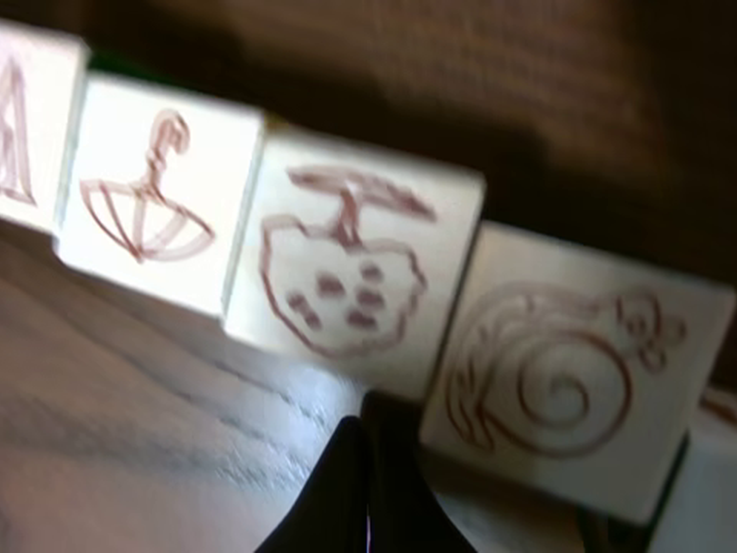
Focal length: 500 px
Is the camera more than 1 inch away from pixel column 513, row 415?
yes

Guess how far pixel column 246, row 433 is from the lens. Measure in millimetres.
About 105 millimetres.

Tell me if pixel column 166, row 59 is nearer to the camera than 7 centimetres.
no

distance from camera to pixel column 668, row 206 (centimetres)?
Pixel column 668, row 206 sits about 8.3 centimetres away.

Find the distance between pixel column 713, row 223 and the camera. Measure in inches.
Around 3.2 inches.

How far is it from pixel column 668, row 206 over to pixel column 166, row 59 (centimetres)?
They're about 9.8 centimetres apart.

